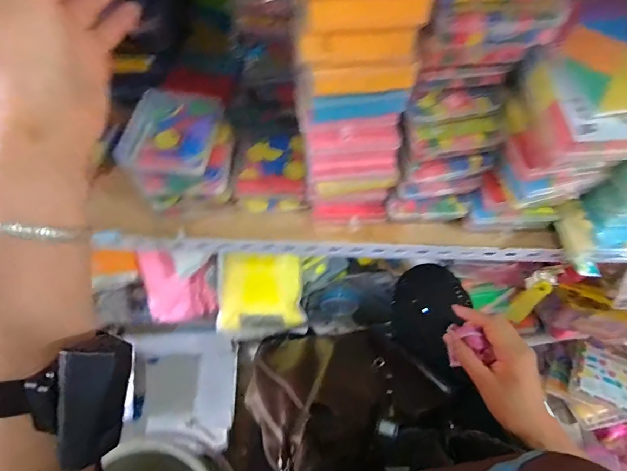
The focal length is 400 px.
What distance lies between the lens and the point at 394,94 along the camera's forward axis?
0.33 m

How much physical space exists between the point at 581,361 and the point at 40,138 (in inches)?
35.35

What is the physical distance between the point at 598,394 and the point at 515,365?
457 millimetres

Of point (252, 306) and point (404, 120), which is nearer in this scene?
point (404, 120)

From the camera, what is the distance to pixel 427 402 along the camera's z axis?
1.582 feet

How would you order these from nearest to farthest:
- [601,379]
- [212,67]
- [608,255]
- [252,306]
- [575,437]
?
[608,255]
[212,67]
[252,306]
[601,379]
[575,437]

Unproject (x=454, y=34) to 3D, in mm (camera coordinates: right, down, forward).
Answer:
(101, -142, 274)

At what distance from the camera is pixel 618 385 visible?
0.70 metres

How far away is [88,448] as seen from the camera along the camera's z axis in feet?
0.78

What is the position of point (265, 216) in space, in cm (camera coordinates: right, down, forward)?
(-5.6, -2.3, 47.9)

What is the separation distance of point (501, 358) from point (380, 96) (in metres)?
0.29

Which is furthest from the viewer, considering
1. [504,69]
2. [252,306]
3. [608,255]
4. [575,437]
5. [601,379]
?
[575,437]

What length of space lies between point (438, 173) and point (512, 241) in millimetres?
151

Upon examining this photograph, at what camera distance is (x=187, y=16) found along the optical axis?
0.50 metres

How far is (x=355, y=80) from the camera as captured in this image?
1.028 feet

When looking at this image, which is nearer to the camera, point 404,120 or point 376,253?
point 404,120

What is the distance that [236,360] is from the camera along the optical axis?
911 mm

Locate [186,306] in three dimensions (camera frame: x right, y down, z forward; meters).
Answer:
(-0.230, 0.131, 0.742)

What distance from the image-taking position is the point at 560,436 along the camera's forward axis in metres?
0.38

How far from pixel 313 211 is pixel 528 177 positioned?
9.06 inches

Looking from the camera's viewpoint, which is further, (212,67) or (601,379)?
(601,379)

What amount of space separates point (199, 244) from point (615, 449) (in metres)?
0.89

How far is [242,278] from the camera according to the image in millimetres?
622
